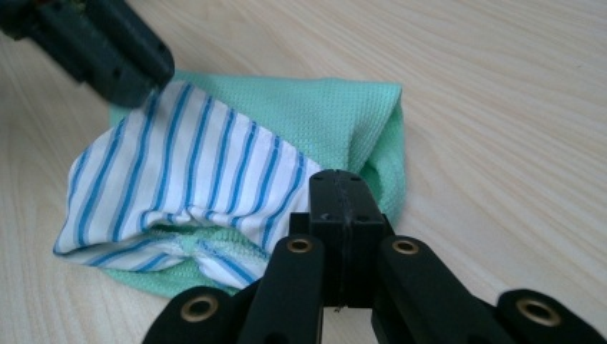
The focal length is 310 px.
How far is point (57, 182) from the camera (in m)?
0.190
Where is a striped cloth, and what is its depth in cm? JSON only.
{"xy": [188, 168], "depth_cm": 15.2}
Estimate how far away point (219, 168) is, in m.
0.151
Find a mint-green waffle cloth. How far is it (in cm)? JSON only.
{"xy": [335, 116], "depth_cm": 15.4}
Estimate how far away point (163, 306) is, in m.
0.146
